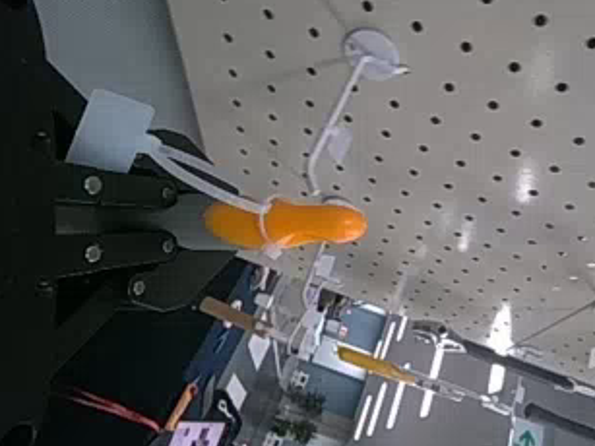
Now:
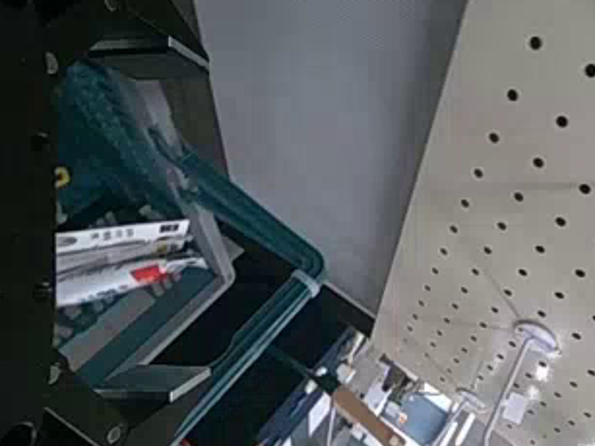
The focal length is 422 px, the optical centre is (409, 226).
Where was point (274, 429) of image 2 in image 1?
[202, 367]
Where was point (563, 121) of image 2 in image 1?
[268, 13]
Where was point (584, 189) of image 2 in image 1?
[311, 71]
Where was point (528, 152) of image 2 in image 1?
[258, 46]
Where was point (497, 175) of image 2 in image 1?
[247, 72]
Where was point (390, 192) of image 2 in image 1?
[187, 107]
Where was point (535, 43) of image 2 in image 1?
out of view
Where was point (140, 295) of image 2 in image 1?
out of view
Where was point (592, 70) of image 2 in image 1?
out of view
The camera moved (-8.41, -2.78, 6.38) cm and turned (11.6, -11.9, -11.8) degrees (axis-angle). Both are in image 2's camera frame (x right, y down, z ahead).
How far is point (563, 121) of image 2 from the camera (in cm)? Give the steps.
Same point in image 1: (268, 13)
Lens distortion: small
Without the rotation = (268, 13) rotated by (-11.6, 11.9, 11.8) degrees = (400, 104)
Shift in x = 400 - 563 = -163 px
Pixels from centre = 400 - 409 = -9 px
Depth = (focal length × move right - pixels from centre × move ahead) / shift = (422 × (-8.41) - (-9) × 6.38) / (-163) = (-3549.02 - (-57.42)) / (-163) = -3491.6 / (-163) = 21.4 cm
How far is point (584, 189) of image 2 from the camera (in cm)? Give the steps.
Same point in image 1: (311, 71)
Lens distortion: small
Without the rotation = (311, 71) rotated by (-11.6, 11.9, 11.8) degrees = (425, 157)
Shift in x = 425 - 584 = -159 px
Pixels from centre = 425 - 409 = 16 px
Depth = (focal length × move right - pixels from centre × move ahead) / shift = (422 × (-8.41) - 16 × 6.38) / (-159) = (-3549.02 - 102.08) / (-159) = -3651.1 / (-159) = 23.0 cm
